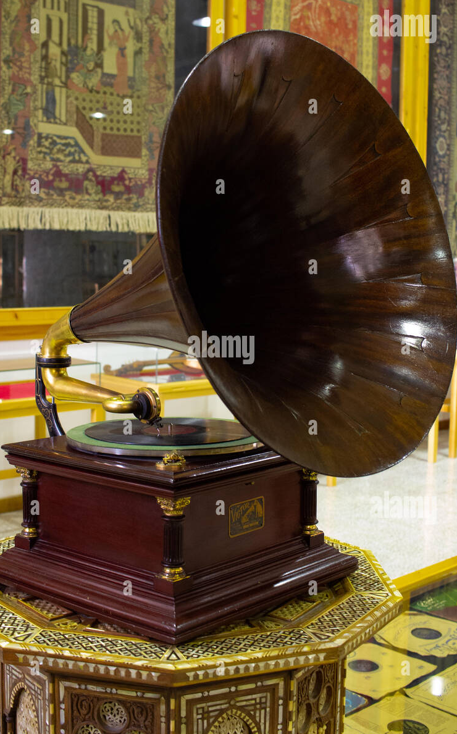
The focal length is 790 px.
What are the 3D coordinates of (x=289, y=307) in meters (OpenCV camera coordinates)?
(0.10, -0.10, 1.33)

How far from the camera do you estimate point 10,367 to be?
3641 mm

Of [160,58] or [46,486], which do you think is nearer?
[46,486]

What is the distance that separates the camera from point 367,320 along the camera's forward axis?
1.31 m

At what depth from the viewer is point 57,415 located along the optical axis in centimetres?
145

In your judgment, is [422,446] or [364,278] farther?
[422,446]

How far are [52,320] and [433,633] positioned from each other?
242 cm

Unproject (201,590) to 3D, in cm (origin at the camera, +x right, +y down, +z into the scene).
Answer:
(-4, 32, 114)

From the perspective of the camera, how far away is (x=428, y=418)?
123 cm

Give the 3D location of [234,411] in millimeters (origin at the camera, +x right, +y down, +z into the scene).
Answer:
(7, 52, 930)

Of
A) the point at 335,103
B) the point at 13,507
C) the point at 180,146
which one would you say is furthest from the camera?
the point at 13,507

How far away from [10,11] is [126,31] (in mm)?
689

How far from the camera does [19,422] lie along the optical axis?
155 inches

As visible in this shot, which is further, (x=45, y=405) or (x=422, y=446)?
(x=422, y=446)

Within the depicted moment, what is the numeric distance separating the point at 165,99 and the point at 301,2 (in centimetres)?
130

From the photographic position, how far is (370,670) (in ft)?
7.45

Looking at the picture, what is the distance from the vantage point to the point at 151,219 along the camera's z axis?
4331 mm

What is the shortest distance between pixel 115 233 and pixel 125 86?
766 millimetres

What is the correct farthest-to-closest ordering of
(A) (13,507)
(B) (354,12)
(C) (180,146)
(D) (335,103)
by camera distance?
(B) (354,12) → (A) (13,507) → (D) (335,103) → (C) (180,146)

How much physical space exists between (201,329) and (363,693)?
156 centimetres

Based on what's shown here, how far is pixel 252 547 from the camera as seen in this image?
1.26m

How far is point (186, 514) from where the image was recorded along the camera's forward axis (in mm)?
1134

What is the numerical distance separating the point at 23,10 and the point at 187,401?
2.03 meters
